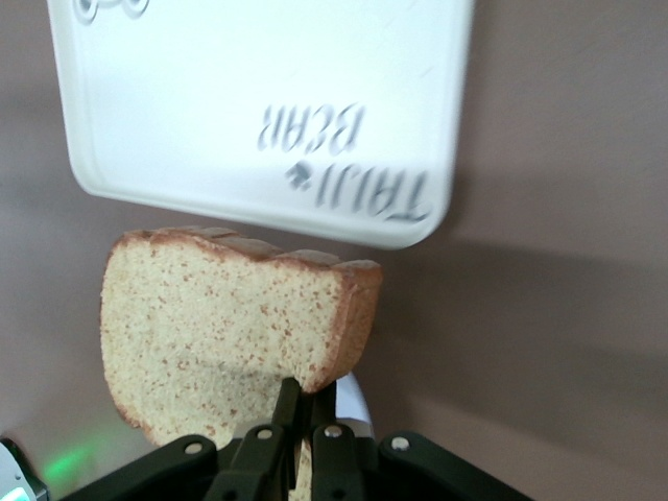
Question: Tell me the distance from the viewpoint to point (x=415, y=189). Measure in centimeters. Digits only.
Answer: 24.8

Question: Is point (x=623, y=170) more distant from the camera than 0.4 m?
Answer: No.

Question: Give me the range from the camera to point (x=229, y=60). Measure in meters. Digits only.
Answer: 0.298

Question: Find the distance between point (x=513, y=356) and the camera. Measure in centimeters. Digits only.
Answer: 24.5

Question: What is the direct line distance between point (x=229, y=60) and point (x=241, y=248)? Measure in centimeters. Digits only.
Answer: 20.5

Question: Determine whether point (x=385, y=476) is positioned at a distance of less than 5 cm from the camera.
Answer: No.

